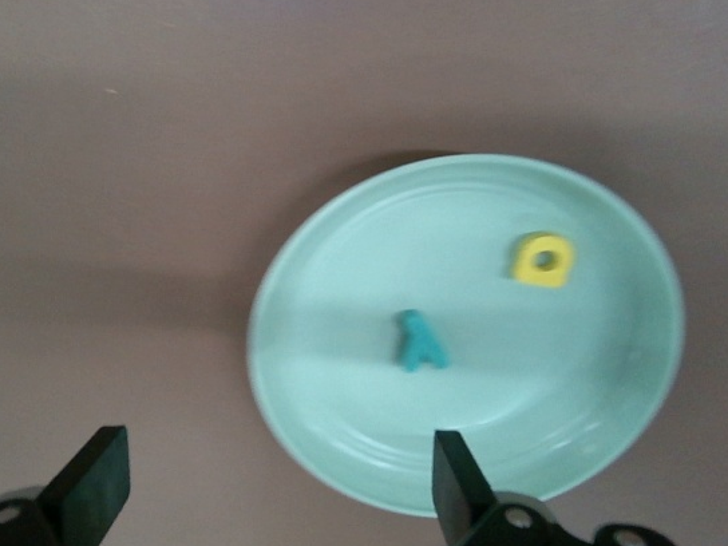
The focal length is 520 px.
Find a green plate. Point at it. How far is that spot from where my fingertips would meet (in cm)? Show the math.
Where the fingertips would meet: pixel (285, 440), depth ≈ 16.4 cm
Green plate: pixel (558, 374), depth ≈ 26.7 cm
Forward = object depth − fingertip depth = 26.7 − 16.4 = 10.3 cm
Right of the fingertips ≈ 13.5 cm
Down from the fingertips ≈ 0.3 cm
Distance = √(forward² + right² + down²) = √(10.3² + 13.5² + 0.3²) = 17.0 cm
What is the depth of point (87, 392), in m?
0.296
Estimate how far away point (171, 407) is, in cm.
29.6
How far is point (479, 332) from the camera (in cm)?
26.2
